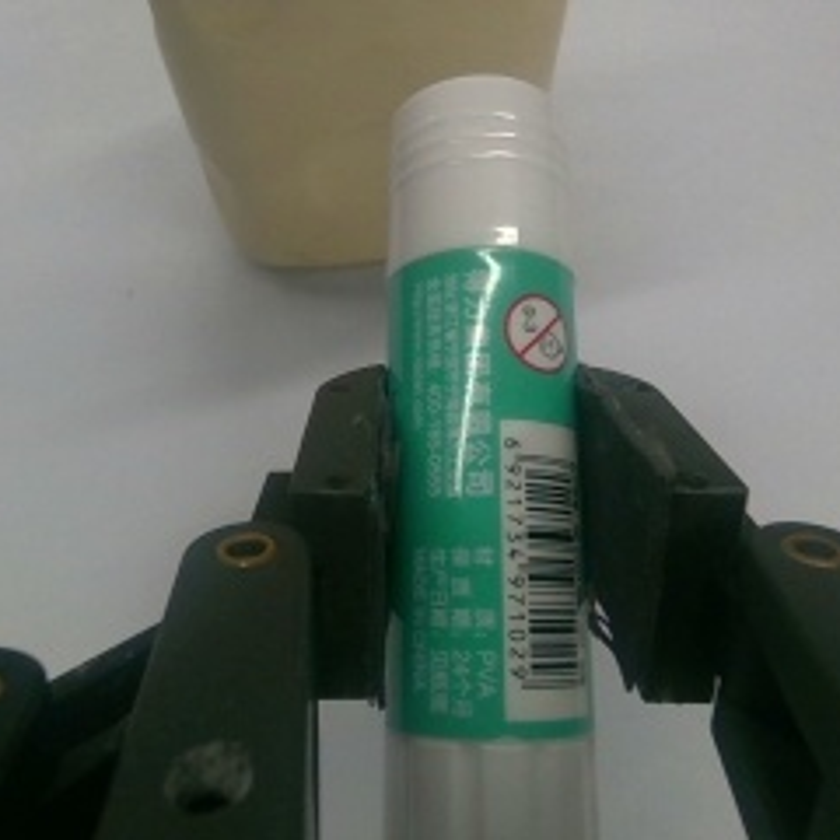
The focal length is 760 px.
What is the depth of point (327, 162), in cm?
16.5
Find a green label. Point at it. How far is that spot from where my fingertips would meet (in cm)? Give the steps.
Where the fingertips would meet: at (469, 433), depth ≈ 11.2 cm
Green label: at (488, 656), depth ≈ 8.7 cm
Forward = object depth − fingertip depth = 8.7 − 11.2 = -2.5 cm
Right of the fingertips ≈ 0.0 cm
Down from the fingertips ≈ 2.5 cm
Distance = √(forward² + right² + down²) = √((-2.5)² + 0.0² + 2.5²) = 3.5 cm
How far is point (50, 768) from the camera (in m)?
0.061
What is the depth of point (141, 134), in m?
0.233
